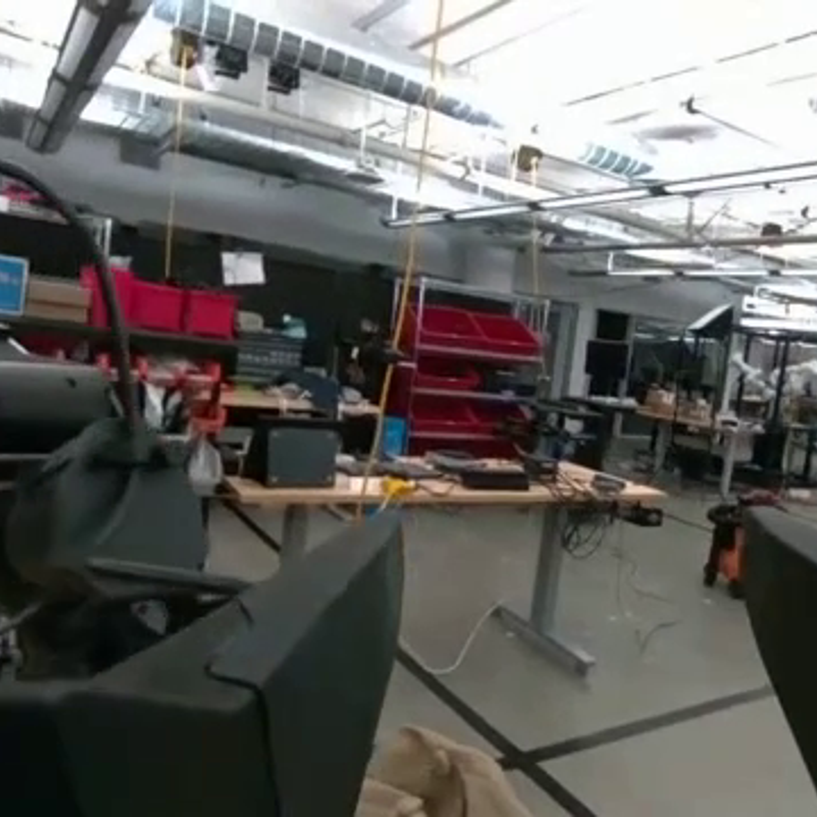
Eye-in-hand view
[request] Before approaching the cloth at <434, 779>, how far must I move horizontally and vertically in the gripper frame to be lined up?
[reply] Left by 5.0cm, down by 32.0cm.
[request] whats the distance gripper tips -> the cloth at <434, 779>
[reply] 40.9cm.
